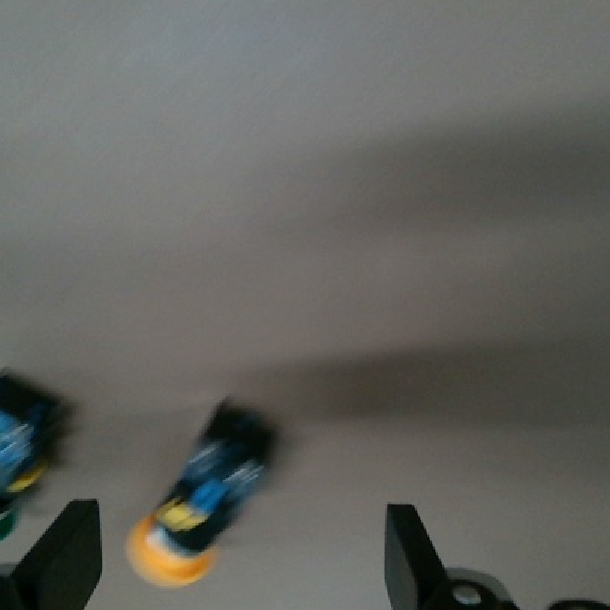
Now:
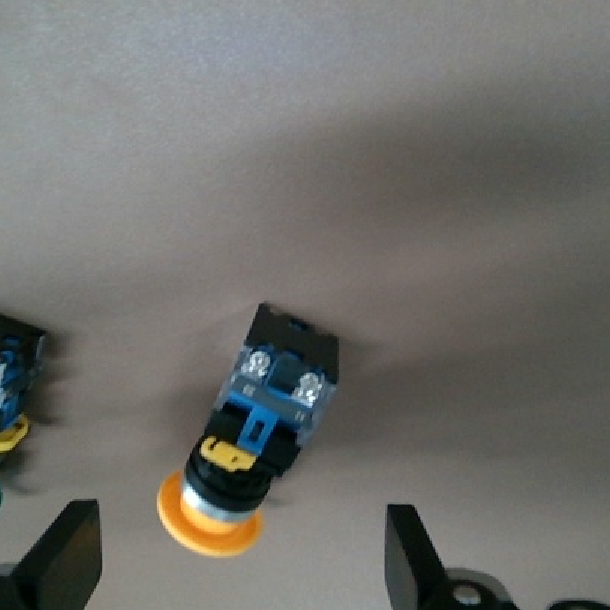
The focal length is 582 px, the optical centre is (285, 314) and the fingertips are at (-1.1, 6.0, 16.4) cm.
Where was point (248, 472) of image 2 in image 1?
[195, 528]
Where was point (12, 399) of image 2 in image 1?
[36, 449]
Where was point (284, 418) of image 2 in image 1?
[230, 490]
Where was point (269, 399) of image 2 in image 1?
[217, 476]
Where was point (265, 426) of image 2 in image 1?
[213, 497]
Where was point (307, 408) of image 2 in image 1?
[250, 483]
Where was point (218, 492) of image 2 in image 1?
[176, 538]
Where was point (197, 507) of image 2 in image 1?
[159, 549]
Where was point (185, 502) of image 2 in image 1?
[148, 547]
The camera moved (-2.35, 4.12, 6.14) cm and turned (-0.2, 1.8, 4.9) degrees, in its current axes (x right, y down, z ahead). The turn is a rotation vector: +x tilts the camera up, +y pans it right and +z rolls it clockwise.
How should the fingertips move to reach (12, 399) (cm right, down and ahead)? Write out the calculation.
Match in image 1: (36, 449)
Lens distortion: small
With the camera's turn undone = (36, 449) rotated by (0.2, -1.8, -4.9) degrees = (27, 471)
Shift in y = 471 - 399 = 72 px
Pixels from centre = 471 - 314 = 157 px
Depth = (focal length × move down - pixels from centre × move ahead) / shift = (582 × 4.12 - 157 × 6.14) / 72 = (2397.84 - 963.98) / 72 = 1433.86 / 72 = 19.9 cm
Right of the camera = (x - centre x) × depth / focal length = (12 - 285) × 19.9 / 582 = -9.3 cm
Down from the camera = (y - centre y) × depth / focal length = (399 - 314) × 19.9 / 582 = 2.9 cm
From the fingertips = (right, down, depth) - fingertips = (-9.3, 2.9, 19.9) - (-1.1, 6.0, 16.4) = (-8.2, -3.1, 3.5) cm
Is that point where the fingertips would close? no
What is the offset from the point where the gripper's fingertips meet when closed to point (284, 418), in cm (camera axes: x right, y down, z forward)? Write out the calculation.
Match in image 1: (230, 490)
Lens distortion: small
With the camera's turn undone = (230, 490) rotated by (0.2, -1.8, -4.9) degrees = (227, 493)
Shift in y = 493 - 418 = 75 px
Pixels from centre = 493 - 314 = 179 px
Depth = (focal length × move down - pixels from centre × move ahead) / shift = (582 × 4.12 - 179 × 6.14) / 75 = (2397.84 - 1099.06) / 75 = 1298.78 / 75 = 17.3 cm
Right of the camera = (x - centre x) × depth / focal length = (284 - 285) × 17.3 / 582 = 0.0 cm
Down from the camera = (y - centre y) × depth / focal length = (418 - 314) × 17.3 / 582 = 3.1 cm
From the fingertips = (right, down, depth) - fingertips = (0.0, 3.1, 17.3) - (-1.1, 6.0, 16.4) = (1.1, -2.9, 0.9) cm
Is that point where the fingertips would close? no
